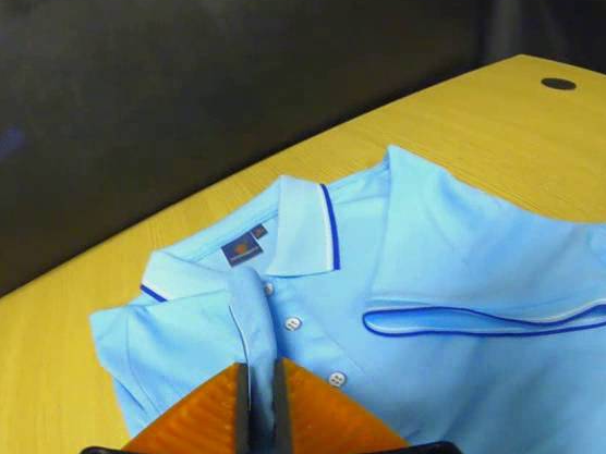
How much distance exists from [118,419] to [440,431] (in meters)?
0.170

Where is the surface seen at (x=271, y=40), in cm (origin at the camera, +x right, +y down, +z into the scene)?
(-2.5, -21.1, 30.2)

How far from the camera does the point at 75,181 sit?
284 mm

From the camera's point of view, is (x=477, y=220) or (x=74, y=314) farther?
(x=74, y=314)

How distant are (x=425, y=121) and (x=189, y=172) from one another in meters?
0.252

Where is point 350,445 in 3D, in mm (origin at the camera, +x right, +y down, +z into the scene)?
(16, 71, 82)

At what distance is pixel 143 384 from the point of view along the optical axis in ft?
0.526

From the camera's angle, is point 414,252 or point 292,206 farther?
point 292,206

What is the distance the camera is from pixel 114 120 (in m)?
0.273

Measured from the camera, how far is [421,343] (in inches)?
6.07

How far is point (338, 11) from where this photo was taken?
313 millimetres

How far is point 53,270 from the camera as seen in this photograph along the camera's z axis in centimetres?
31.4

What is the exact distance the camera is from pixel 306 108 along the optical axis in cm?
36.6

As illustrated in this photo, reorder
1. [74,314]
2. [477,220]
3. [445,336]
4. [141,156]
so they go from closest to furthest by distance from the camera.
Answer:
1. [445,336]
2. [477,220]
3. [74,314]
4. [141,156]

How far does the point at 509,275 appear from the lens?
0.530 feet

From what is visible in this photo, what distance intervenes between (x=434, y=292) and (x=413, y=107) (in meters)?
0.274

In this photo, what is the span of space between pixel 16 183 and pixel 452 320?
1.222 ft

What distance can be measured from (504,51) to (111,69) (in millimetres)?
541

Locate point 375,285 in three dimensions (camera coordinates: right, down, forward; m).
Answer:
(0.041, 0.037, 0.189)

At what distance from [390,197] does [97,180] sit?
0.269m

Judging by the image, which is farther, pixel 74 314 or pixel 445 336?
pixel 74 314

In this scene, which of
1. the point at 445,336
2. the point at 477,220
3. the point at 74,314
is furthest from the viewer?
the point at 74,314

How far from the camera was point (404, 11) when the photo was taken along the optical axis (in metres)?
0.354
